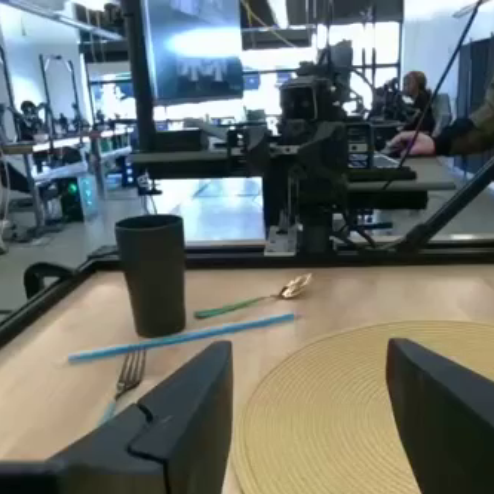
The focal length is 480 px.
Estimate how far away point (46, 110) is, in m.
4.93
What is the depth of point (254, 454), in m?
0.36
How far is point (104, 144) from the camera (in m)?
5.37
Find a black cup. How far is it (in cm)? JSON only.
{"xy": [150, 238], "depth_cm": 50.9}
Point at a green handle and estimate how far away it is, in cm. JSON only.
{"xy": [203, 313], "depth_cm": 60.7}
